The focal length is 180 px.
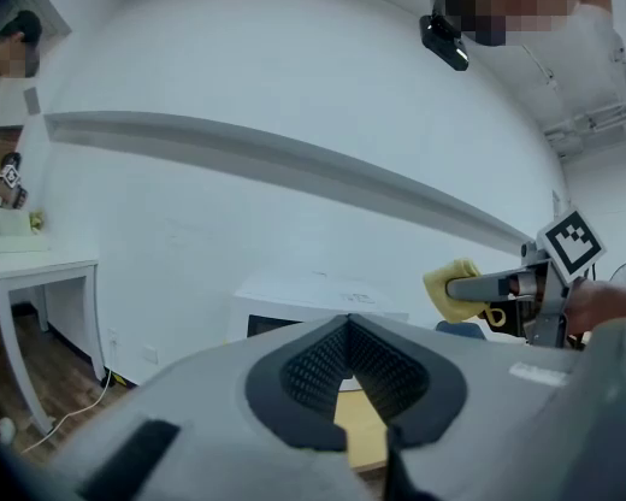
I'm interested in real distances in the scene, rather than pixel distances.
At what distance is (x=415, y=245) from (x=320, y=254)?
526mm

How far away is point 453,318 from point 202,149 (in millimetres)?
1056

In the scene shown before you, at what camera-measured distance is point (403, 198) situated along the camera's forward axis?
0.862 metres

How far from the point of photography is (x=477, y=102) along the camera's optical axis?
2.370 ft

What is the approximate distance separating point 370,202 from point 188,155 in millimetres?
918

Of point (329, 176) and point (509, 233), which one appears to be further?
point (509, 233)

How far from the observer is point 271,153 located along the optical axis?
77.1 cm

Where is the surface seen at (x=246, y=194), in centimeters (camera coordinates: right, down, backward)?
(-30.3, -24.4, -77.6)

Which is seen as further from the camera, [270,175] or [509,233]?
[509,233]

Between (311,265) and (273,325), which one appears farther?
(311,265)

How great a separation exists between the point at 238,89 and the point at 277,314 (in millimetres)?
862

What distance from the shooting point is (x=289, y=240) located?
81.0 cm

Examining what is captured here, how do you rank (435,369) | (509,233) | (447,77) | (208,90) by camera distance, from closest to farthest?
1. (435,369)
2. (208,90)
3. (447,77)
4. (509,233)

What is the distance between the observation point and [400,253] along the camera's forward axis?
2.884 feet

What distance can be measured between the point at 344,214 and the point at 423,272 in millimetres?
557

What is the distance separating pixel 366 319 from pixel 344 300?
399 millimetres

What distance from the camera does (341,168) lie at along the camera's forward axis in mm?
786

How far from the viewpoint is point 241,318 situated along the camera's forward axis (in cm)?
39.1

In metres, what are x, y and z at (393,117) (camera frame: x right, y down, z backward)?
(0.361, -0.624, -0.662)

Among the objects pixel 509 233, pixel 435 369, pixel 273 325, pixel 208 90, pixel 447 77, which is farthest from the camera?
pixel 509 233

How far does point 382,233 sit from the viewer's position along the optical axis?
2.822 feet

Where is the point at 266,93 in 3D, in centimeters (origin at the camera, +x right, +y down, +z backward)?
(-21.7, -64.3, -59.6)

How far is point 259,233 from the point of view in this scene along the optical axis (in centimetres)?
79.4
